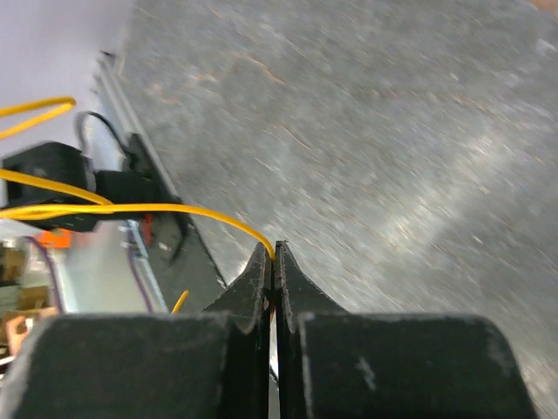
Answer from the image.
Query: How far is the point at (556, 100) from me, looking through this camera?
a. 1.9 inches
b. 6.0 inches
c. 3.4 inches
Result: b. 6.0 inches
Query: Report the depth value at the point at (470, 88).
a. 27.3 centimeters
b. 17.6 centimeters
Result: b. 17.6 centimeters
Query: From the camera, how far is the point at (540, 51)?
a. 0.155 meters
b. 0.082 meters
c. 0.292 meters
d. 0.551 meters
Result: a. 0.155 meters
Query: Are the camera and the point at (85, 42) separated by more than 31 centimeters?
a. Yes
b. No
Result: a. Yes
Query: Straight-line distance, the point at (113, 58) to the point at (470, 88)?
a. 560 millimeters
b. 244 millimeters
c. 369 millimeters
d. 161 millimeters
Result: a. 560 millimeters
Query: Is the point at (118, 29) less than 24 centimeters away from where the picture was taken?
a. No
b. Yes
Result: a. No
